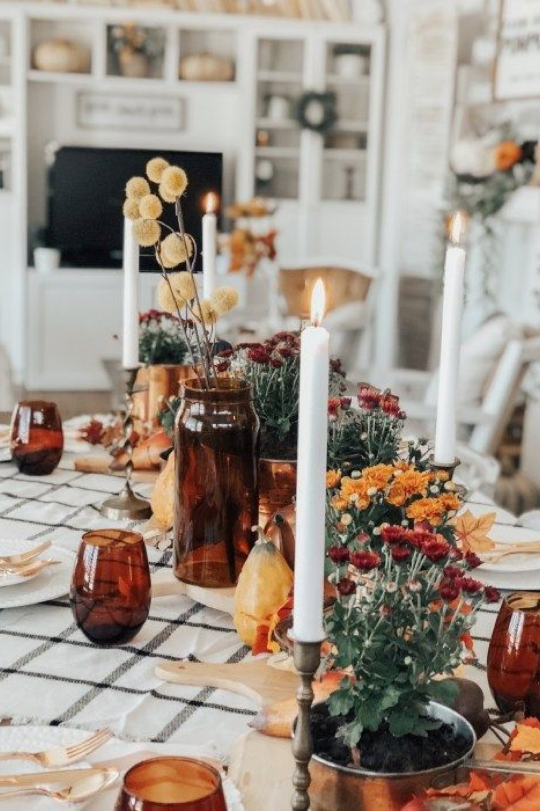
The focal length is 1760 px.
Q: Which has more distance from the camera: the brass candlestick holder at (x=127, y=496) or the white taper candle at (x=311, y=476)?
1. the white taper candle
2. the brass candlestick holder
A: 2
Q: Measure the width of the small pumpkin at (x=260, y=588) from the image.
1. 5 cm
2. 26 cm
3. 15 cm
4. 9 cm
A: 1
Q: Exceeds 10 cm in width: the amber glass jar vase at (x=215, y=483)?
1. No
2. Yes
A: 1
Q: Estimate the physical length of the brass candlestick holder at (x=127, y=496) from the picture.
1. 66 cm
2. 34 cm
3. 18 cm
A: 3
